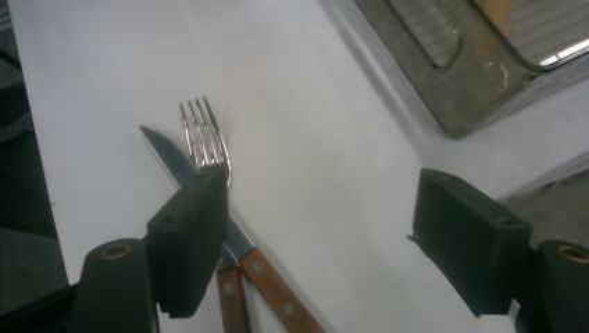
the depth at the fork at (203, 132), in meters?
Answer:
Depth: 0.204 meters.
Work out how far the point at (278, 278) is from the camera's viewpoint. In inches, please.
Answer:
Around 6.5 inches.
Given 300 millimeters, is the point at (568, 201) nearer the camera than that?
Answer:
Yes.
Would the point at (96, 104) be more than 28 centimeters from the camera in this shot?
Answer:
No.
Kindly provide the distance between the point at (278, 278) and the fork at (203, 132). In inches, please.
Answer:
Approximately 4.2 inches.
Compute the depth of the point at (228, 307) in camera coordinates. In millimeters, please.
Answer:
It's roughly 162 millimeters from the lens.
